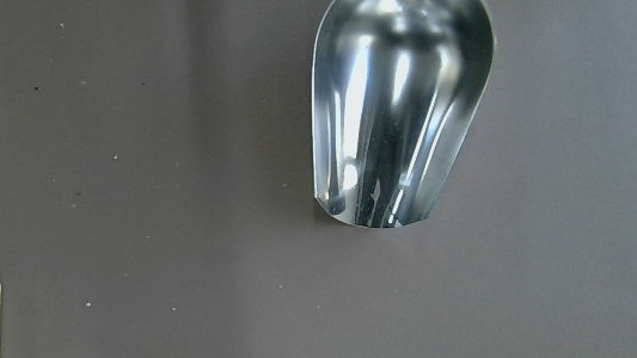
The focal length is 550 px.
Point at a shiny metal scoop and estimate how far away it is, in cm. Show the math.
Pixel: (402, 98)
Endpoints: (312, 85), (485, 85)
Size in the image = 485 − 312 = 173 px
Real size ≈ 9.5 cm
Distance = focal length × real size ÷ size in the image = 550 × 9.5 ÷ 173 = 30.2 cm
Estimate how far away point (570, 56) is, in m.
0.335
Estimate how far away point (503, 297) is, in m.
0.339
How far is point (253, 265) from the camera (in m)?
0.349
